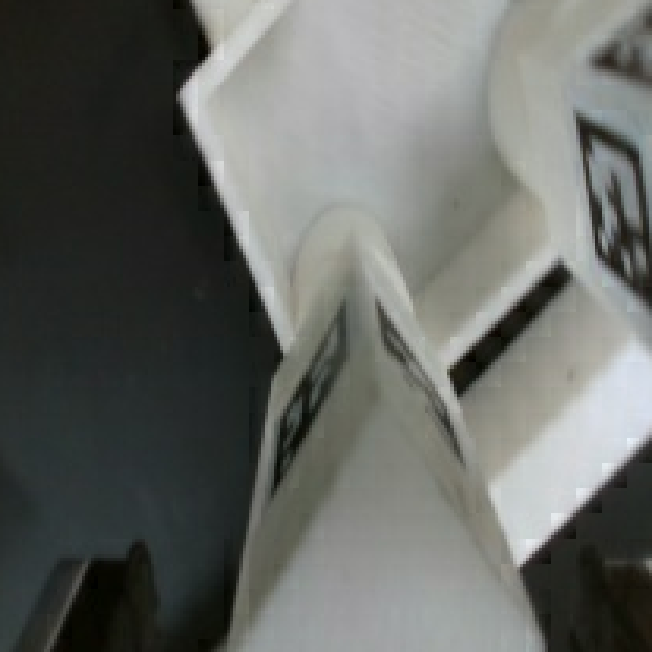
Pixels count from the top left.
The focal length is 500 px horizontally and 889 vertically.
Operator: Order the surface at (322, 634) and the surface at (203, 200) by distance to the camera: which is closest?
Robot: surface at (322, 634)
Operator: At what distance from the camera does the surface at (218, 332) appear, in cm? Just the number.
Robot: 15.9
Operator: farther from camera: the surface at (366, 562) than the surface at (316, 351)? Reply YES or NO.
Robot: NO
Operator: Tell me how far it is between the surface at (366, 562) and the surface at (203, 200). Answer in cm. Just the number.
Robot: 10.2
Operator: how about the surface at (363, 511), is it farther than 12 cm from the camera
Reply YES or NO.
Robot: NO
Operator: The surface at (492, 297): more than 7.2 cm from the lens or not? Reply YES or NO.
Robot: YES
